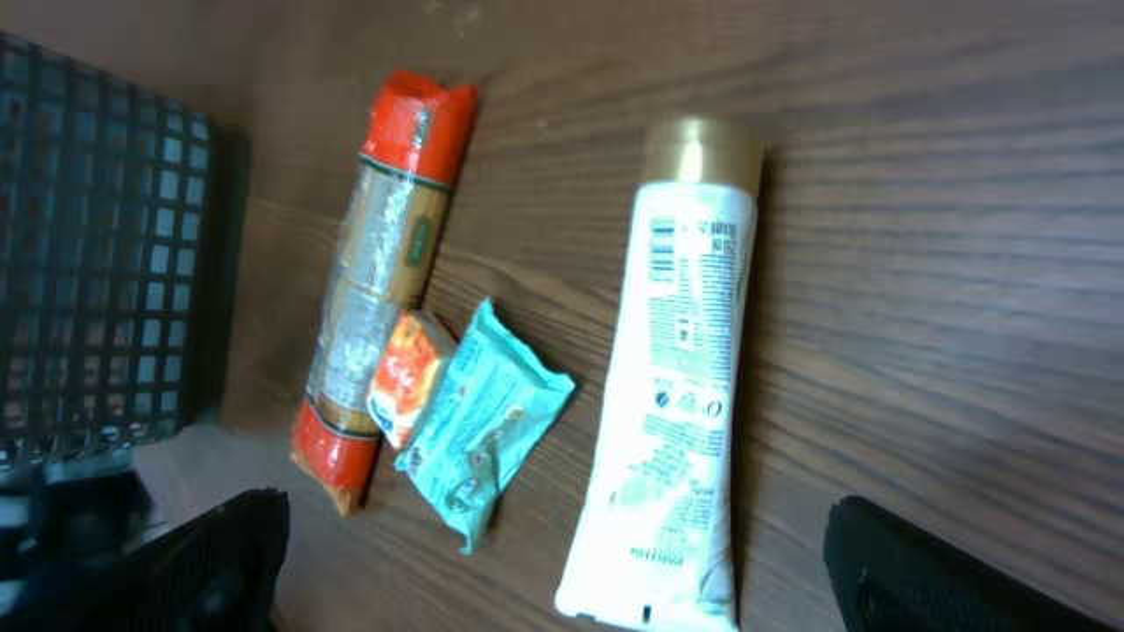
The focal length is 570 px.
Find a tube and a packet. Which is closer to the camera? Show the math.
Tube: pixel (650, 564), depth ≈ 22.9 cm
Packet: pixel (501, 395), depth ≈ 30.3 cm
Comparison: 22.9 < 30.3
Closer to the camera: tube
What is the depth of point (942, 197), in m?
0.202
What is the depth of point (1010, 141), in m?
0.191
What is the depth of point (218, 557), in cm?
7.8
